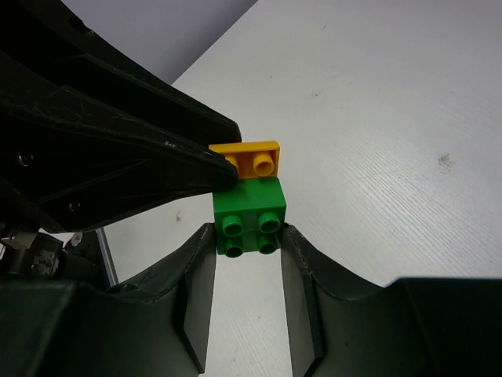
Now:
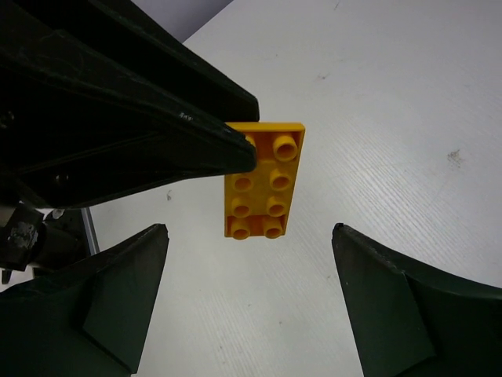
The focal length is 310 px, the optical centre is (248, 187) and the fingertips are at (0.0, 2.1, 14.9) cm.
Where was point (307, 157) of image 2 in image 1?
[306, 170]
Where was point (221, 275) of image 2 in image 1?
[229, 290]
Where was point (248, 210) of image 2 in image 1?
[240, 228]
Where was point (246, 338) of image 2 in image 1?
[257, 350]
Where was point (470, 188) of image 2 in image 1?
[462, 189]
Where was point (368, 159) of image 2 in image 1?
[363, 169]
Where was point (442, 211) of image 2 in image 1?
[437, 214]
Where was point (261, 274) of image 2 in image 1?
[267, 287]
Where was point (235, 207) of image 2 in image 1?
[226, 227]
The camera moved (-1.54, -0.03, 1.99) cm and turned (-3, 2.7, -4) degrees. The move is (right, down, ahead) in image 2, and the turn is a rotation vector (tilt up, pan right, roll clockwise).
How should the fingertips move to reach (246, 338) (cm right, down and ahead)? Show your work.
Same point in image 1: (257, 350)
Lens distortion: small
Corrected for the turn = (257, 350) rotated by (3, -2.7, 4) degrees = (232, 330)
Parallax in x = 232 - 246 = -14 px
Pixels from centre = 232 - 248 = -16 px
Depth = (focal length * move right - pixels from centre * move ahead) / parallax = (310 * (-1.54) - (-16) * 1.99) / (-14) = (-477.4 - (-31.84)) / (-14) = -445.56 / (-14) = 31.8 cm
Right of the camera ≈ -0.2 cm
Down from the camera ≈ 15.7 cm
From the fingertips = (right, down, depth) - fingertips = (-0.2, 15.7, 31.8) - (0.0, 2.1, 14.9) = (-0.2, 13.6, 16.9) cm
Between the fingers? no
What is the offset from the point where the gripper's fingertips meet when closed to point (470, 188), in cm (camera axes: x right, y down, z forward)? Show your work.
Same point in image 1: (462, 189)
Lens distortion: small
Corrected for the turn = (462, 189) rotated by (3, -2.7, 4) degrees = (441, 187)
Parallax in x = 441 - 470 = -29 px
Pixels from centre = 441 - 248 = 193 px
Depth = (focal length * move right - pixels from centre * move ahead) / parallax = (310 * (-1.54) - 193 * 1.99) / (-29) = (-477.4 - 384.07) / (-29) = -861.47 / (-29) = 29.7 cm
Right of the camera ≈ 21.6 cm
Down from the camera ≈ 0.1 cm
From the fingertips = (right, down, depth) - fingertips = (21.6, 0.1, 29.7) - (0.0, 2.1, 14.9) = (21.6, -2.0, 14.8) cm
Between the fingers? no
